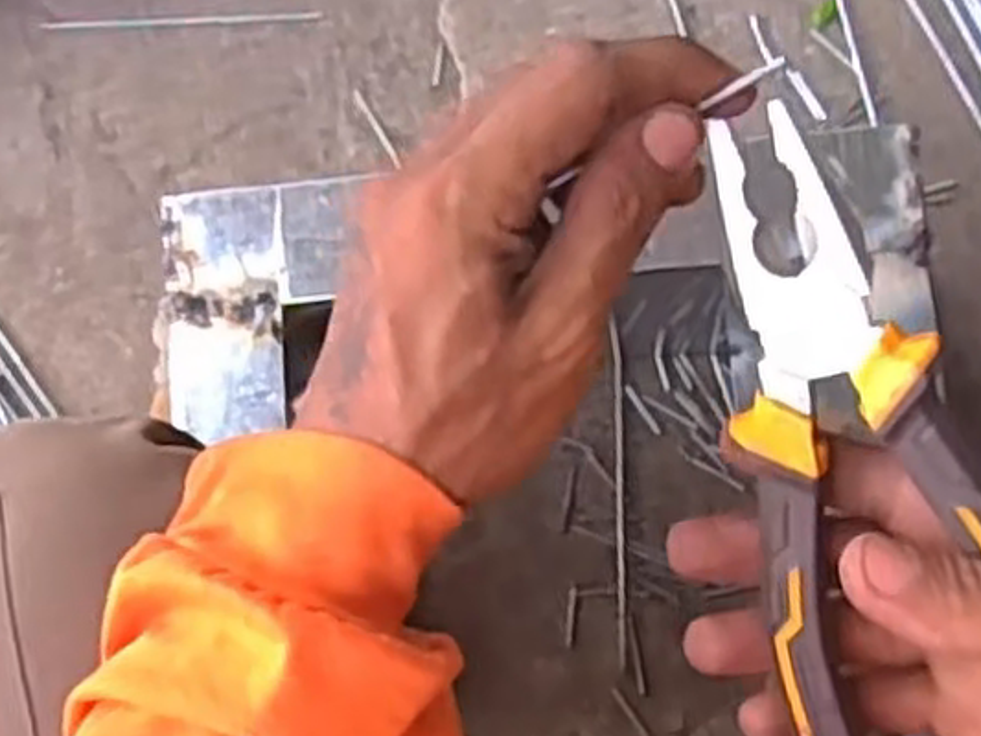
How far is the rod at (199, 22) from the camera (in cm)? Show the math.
Edge pixels: (40, 27), (323, 16)
Real size ≈ 20.5 cm
Apparent size = sqrt((323 - 40)^2 + (27 - 16)^2) = 283 px
Focal length ≈ 1250 px
Distance from the camera = focal length * real size / apparent size = 1250 * 20.5 / 283 = 90.5 cm
